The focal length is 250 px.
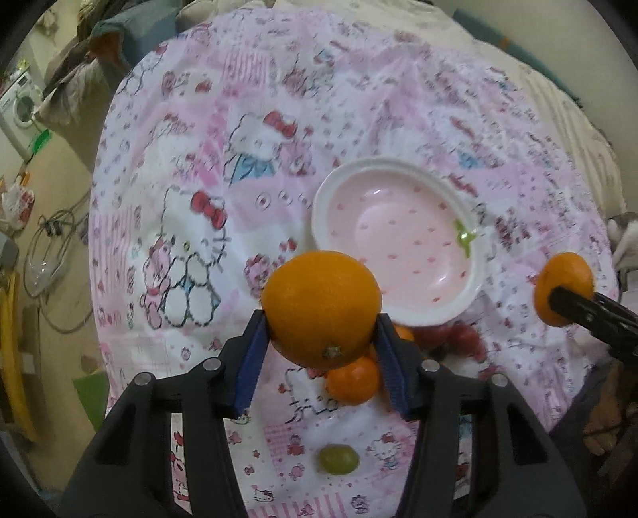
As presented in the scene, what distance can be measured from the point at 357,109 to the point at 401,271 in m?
0.24

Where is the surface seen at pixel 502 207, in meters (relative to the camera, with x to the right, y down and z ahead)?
(0.267, -0.071, 0.284)

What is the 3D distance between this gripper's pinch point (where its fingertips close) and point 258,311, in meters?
0.04

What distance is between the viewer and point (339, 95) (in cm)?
32.3

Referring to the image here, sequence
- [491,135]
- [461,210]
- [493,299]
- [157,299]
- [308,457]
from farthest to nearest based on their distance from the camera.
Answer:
[491,135], [461,210], [493,299], [157,299], [308,457]

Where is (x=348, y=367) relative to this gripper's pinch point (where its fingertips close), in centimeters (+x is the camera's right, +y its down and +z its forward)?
(2.2, 5.2, 4.6)

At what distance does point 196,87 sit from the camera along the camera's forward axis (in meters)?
0.28

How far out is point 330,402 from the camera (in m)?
0.18

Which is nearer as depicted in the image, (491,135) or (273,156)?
(273,156)

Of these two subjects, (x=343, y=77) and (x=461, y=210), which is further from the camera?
(x=343, y=77)

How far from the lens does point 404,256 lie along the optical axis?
0.829 ft

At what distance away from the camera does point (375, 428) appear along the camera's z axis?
17.9 centimetres

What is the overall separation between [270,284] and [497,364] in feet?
0.86

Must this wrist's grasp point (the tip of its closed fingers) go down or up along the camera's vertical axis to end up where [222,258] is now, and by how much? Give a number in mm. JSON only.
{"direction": "up", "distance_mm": 32}

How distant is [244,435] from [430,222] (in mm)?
296

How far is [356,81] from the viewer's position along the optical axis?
0.36 m

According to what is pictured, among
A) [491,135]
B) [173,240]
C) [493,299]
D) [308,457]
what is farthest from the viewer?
[491,135]

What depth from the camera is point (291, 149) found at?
27.3 centimetres

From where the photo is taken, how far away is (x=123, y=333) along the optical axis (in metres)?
0.18

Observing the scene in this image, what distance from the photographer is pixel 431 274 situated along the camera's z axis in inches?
9.71

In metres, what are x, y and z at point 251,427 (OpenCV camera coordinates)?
(-0.055, 0.137, 0.155)

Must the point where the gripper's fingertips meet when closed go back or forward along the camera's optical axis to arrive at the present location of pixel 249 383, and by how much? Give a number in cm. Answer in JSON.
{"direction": "back", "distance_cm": 5.2}

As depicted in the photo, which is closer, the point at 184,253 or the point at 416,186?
the point at 184,253

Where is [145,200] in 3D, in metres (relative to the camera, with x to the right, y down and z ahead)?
(-0.191, -0.061, 0.215)

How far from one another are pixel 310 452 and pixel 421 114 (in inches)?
19.51

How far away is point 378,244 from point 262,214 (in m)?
0.12

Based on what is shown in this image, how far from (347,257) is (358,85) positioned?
0.38 metres
